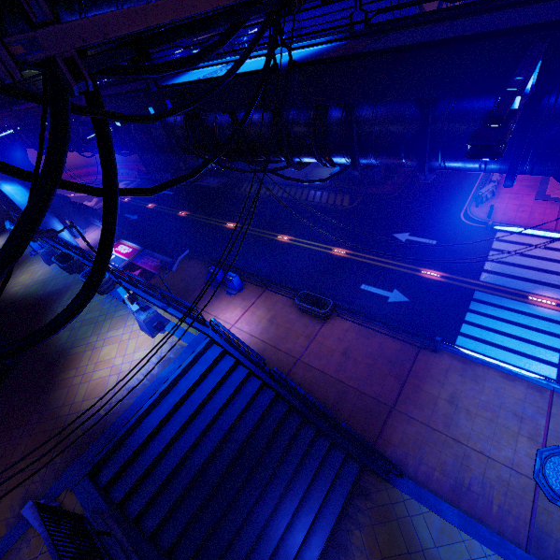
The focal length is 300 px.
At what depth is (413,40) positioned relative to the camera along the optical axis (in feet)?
20.7

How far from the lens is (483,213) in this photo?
2094cm

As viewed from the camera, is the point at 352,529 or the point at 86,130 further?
the point at 86,130

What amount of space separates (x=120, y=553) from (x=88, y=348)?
8.96m

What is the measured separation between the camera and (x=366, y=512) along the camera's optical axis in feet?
35.4

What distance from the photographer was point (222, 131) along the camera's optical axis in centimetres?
901

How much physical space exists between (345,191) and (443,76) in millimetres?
23480

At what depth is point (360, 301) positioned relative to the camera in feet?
59.3

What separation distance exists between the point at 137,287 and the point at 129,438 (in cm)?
757

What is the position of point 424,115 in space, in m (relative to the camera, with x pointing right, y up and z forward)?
(2.64, 3.00, 5.46)

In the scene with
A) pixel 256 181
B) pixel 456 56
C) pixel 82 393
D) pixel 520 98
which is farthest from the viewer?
pixel 256 181

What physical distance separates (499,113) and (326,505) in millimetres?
12901

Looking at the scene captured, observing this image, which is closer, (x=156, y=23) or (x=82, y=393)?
(x=156, y=23)

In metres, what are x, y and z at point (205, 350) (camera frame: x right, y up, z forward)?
(-3.17, -2.96, 12.63)

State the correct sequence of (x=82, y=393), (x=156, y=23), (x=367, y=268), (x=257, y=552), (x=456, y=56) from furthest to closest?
(x=367, y=268)
(x=82, y=393)
(x=257, y=552)
(x=456, y=56)
(x=156, y=23)

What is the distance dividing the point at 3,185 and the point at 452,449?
3607cm

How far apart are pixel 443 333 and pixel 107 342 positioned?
16.5m

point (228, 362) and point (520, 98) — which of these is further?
point (228, 362)

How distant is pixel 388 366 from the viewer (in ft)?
47.8

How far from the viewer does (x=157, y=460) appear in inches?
413

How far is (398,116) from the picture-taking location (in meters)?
6.02

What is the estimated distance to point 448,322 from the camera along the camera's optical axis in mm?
15786

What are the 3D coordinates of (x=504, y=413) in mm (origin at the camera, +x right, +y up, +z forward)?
(8962, -5340, 12110)
